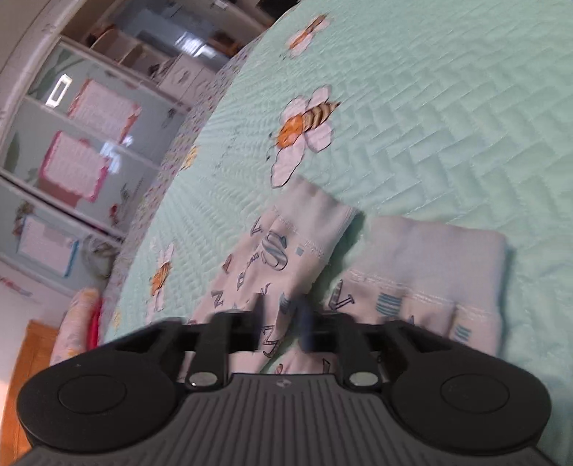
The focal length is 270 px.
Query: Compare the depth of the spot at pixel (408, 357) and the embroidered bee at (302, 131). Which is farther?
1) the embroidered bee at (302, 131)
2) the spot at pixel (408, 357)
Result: 1) the embroidered bee at (302, 131)
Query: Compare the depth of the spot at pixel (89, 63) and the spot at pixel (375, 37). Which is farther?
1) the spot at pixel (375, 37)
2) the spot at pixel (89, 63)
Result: 2) the spot at pixel (89, 63)
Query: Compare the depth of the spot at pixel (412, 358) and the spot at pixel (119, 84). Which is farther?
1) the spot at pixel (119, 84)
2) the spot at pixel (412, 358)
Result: 1) the spot at pixel (119, 84)
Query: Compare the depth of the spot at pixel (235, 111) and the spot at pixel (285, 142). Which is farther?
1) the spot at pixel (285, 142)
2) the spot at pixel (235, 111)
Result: 2) the spot at pixel (235, 111)
